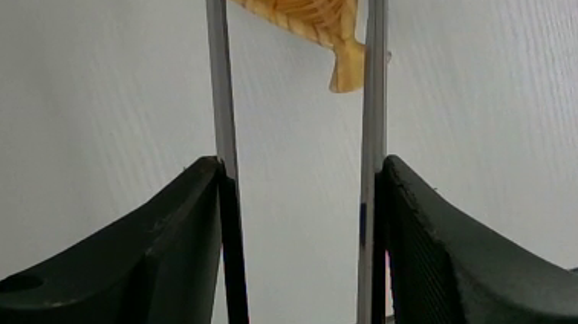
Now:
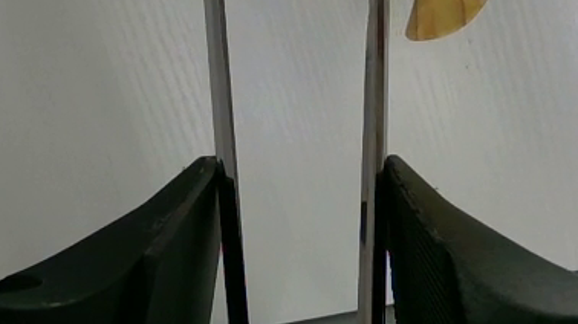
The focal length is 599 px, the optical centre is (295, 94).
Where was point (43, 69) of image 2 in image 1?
[27, 127]
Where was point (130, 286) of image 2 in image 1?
on the gripper
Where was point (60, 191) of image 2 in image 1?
[36, 237]
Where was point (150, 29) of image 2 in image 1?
[122, 92]
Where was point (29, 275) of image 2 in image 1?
on the gripper
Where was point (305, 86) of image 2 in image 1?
[253, 137]
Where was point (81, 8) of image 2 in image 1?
[63, 74]
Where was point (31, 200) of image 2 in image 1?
[9, 247]
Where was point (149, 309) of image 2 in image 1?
on the gripper
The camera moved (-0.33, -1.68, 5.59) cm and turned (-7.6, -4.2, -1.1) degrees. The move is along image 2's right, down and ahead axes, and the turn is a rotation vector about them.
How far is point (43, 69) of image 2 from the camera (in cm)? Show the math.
In image 1: (27, 127)
Lens distortion: small
With the camera's turn undone = (27, 127) rotated by (7.6, 4.2, 1.1) degrees = (78, 43)
Disparity in x = 78 - 43 = 35 px
Pixels from centre = 78 - 295 = -217 px
Depth = (focal length · move right - pixels from centre · move ahead) / disparity = (599 · (-0.33) - (-217) · 5.59) / 35 = (-197.67 - (-1213.03)) / 35 = 1015.36 / 35 = 29.0 cm
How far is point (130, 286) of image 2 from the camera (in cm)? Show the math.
In image 1: it moves with the camera, so can't triangulate
Estimated depth ≈ 7.6 cm
